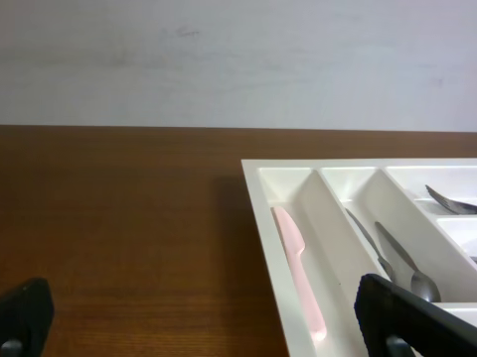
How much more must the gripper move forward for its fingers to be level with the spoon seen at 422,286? Looks like 15.6 centimetres.
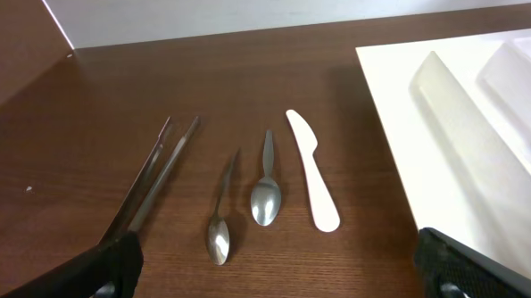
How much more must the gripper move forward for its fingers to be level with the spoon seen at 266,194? Looks like 15.2 centimetres.
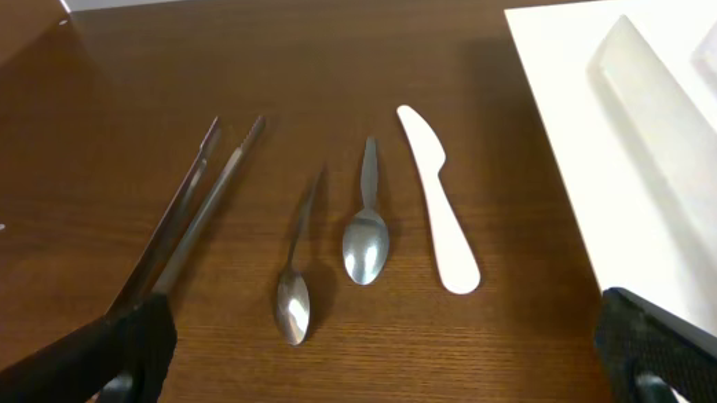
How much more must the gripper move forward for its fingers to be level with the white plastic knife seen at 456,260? Looks like 13.9 centimetres.
